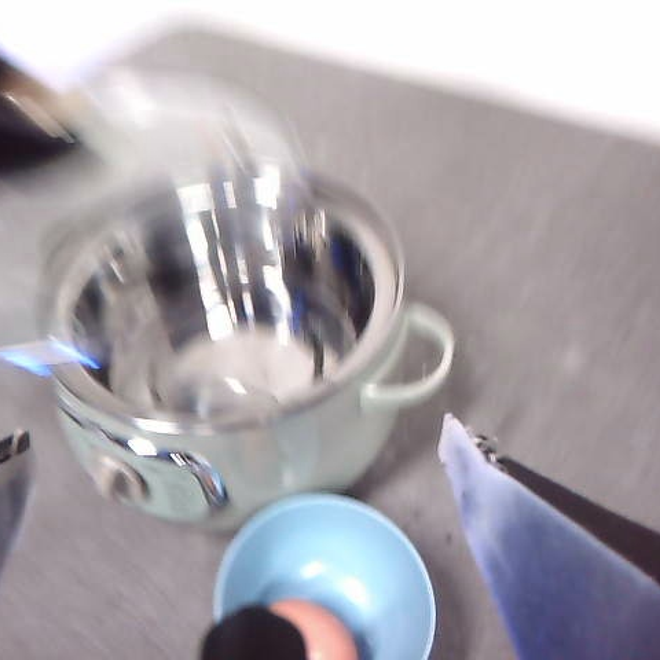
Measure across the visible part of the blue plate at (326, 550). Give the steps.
Real size ≈ 11.5 cm
Edges: (231, 544), (433, 600)
Apparent size = √((433 - 231)² + (600 - 544)²) = 210 px
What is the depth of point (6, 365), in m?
0.552
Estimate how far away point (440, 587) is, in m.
0.389
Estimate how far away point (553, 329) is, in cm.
51.4
